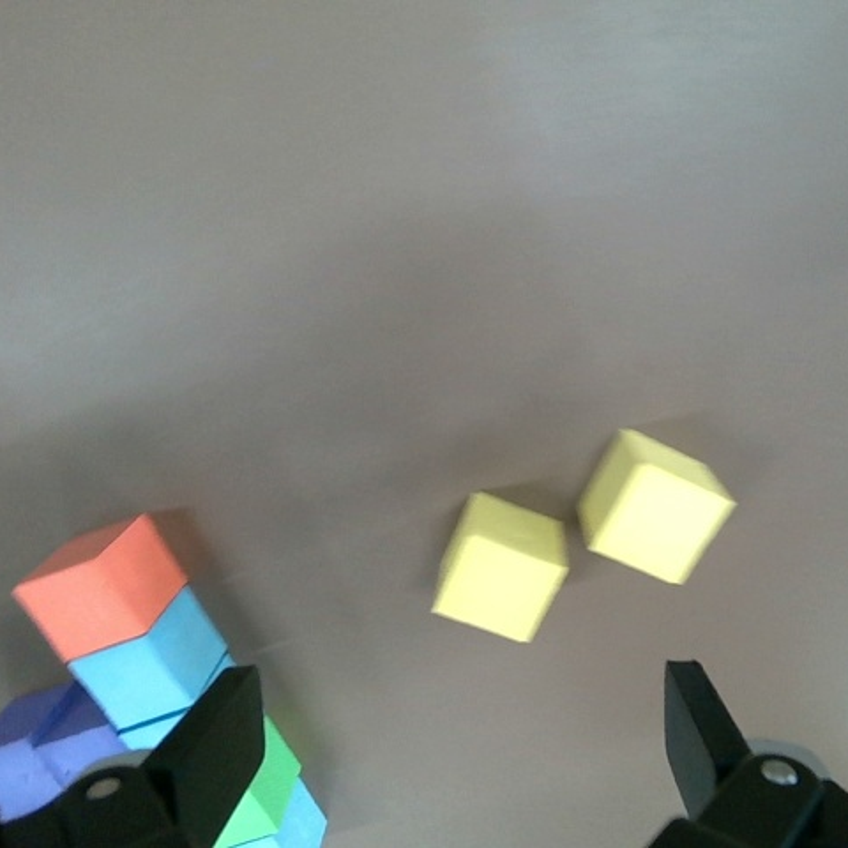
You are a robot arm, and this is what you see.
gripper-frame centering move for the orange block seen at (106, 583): 24.0 cm to the left, then 6.9 cm down
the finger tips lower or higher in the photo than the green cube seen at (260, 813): higher
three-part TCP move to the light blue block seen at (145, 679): 22.8 cm to the left, then 14.0 cm down, then 27.4 cm forward
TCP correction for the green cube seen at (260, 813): 16.7 cm to the left, then 25.8 cm down
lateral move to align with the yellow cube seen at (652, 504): 9.7 cm to the right
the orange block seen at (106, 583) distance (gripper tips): 35.9 cm
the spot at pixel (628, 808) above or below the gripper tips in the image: below
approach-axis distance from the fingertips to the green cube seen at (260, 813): 30.2 cm
